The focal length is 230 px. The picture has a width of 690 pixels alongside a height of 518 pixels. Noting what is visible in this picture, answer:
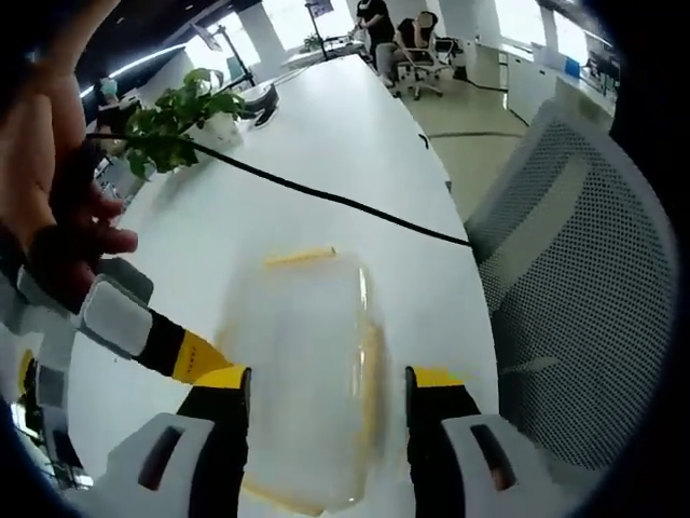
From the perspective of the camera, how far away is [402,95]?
222.3 cm

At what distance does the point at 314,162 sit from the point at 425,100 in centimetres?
263.6

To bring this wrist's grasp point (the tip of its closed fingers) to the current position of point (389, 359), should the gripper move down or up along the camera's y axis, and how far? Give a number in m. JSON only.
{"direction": "down", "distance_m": 0.035}

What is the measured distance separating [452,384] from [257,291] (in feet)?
0.754

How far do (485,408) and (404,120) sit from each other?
48.6cm

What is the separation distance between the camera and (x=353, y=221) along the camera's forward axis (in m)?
0.275

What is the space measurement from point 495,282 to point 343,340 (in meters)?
0.172

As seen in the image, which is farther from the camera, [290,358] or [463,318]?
[290,358]

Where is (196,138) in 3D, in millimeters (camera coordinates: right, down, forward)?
(-391, -339, 475)

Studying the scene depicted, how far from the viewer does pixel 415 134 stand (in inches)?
13.87

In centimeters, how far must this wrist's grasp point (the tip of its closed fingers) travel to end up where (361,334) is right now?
8.3

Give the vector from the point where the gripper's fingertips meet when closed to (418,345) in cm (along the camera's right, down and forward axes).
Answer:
(7.3, 2.4, 5.8)

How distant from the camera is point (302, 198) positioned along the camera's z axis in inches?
12.84

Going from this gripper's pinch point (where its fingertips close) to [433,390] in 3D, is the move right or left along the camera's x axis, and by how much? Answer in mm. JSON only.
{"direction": "right", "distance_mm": 43}

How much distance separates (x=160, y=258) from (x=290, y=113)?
0.528 m

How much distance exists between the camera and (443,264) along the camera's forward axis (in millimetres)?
215

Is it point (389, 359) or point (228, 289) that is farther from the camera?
point (228, 289)

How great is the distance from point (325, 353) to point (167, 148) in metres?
0.618

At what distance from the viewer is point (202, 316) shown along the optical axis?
0.261 m

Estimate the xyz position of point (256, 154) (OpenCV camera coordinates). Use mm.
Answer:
(-190, -246, 464)

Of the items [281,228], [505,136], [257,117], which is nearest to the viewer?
[281,228]

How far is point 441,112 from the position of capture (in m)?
1.841

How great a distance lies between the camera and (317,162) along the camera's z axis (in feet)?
1.207

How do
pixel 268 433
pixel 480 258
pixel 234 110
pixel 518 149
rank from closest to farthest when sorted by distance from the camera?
pixel 518 149, pixel 268 433, pixel 480 258, pixel 234 110

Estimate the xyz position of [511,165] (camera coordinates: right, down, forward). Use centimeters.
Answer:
(16.4, -9.0, 15.5)

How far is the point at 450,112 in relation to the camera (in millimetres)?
1818

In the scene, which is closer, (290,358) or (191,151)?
(290,358)
